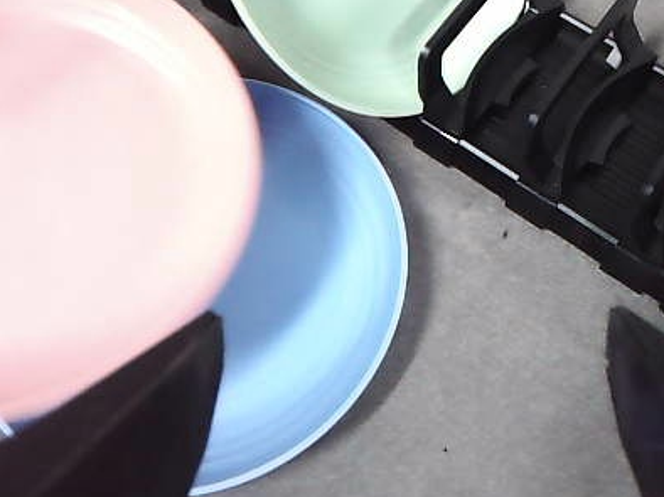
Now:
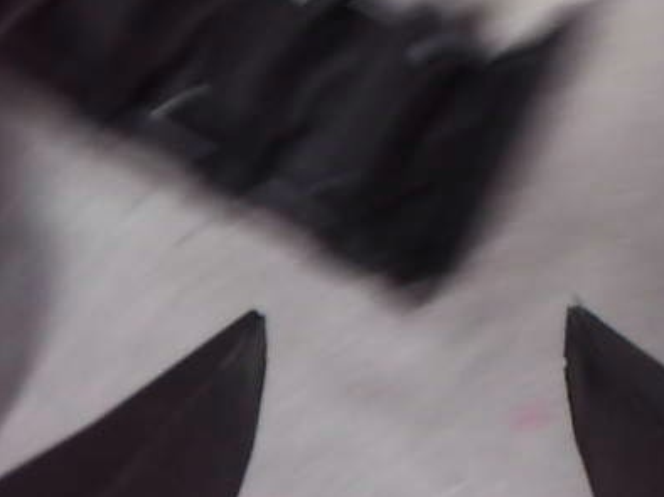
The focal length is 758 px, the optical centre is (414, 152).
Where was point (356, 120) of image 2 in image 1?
[645, 163]
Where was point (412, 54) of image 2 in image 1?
out of view
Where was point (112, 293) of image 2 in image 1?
[445, 269]
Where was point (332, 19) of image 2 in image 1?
[634, 81]
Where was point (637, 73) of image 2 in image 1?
out of view
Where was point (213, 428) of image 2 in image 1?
on the gripper
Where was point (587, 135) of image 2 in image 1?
out of view
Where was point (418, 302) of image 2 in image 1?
out of view
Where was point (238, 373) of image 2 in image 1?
on the gripper
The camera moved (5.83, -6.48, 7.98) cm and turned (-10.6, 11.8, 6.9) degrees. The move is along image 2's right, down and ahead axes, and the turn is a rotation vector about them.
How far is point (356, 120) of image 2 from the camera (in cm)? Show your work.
Same point in image 1: (645, 163)
Lens distortion: small
With the camera's turn undone = (645, 163) rotated by (10.6, -11.8, -6.9) degrees = (476, 6)
Parallax in x = 476 - 356 = 120 px
Pixels from centre = 476 - 414 = 62 px
Depth = (focal length · move right - pixels from centre · move ahead) / parallax = (758 · 5.83 - 62 · 7.98) / 120 = (4419.14 - 494.76) / 120 = 3924.38 / 120 = 32.7 cm
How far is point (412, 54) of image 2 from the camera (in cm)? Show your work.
Same point in image 1: out of view, so can't triangulate
Estimated depth ≈ 33.3 cm
